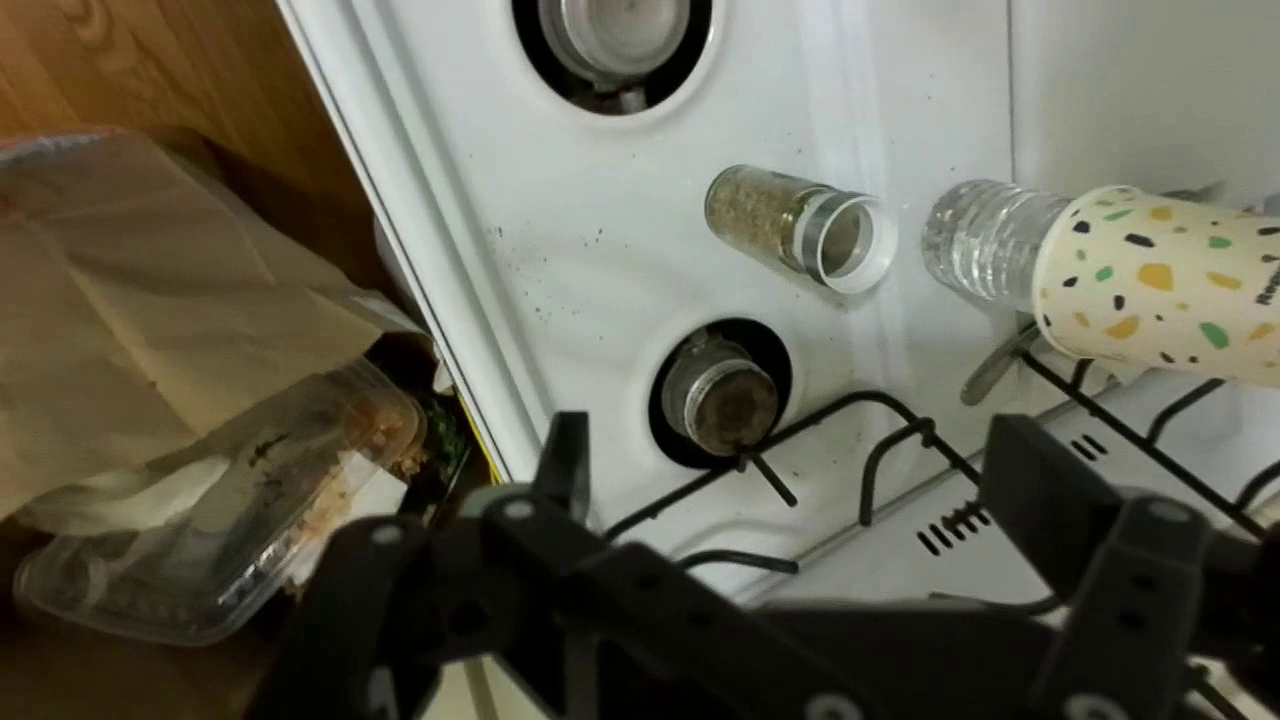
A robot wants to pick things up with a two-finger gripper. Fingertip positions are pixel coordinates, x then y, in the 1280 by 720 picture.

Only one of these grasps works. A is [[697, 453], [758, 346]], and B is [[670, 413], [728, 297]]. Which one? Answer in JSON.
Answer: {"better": "A", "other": "slips"}

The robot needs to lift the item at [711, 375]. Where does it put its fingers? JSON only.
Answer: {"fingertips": [[685, 457], [767, 349]]}

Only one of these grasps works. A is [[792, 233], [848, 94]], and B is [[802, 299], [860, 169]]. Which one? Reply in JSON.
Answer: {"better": "B", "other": "finger_hits_object"}

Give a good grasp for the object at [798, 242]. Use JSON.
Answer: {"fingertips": [[796, 297], [841, 163]]}

